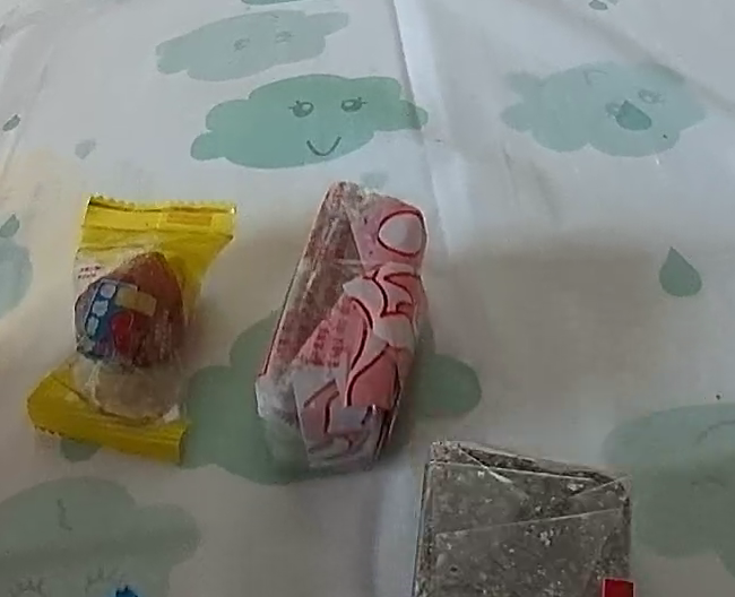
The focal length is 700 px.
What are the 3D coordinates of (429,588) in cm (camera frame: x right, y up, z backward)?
(0.9, -4.4, -9.9)

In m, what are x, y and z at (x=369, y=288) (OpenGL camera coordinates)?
(0.000, 0.002, -0.128)

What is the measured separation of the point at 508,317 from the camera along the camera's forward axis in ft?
0.524

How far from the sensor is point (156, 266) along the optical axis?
15.1 centimetres

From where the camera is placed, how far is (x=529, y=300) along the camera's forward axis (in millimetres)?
162

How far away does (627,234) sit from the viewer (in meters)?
0.172

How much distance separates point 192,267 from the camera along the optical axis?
15.9cm

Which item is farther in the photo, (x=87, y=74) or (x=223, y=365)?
(x=87, y=74)

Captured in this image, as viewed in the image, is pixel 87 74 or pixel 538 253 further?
pixel 87 74

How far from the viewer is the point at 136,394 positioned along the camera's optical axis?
0.491 feet

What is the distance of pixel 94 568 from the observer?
134 mm

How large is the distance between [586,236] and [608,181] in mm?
23

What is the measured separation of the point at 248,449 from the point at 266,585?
0.030 m

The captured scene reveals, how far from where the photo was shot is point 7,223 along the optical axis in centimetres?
19.8

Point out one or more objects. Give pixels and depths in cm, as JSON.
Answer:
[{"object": "desk", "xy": [637, 139], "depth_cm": 19.4}, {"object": "pink pack", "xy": [351, 330], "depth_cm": 12.3}]

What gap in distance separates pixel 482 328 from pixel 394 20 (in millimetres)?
135

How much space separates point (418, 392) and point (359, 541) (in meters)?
0.035

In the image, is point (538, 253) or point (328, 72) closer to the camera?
point (538, 253)
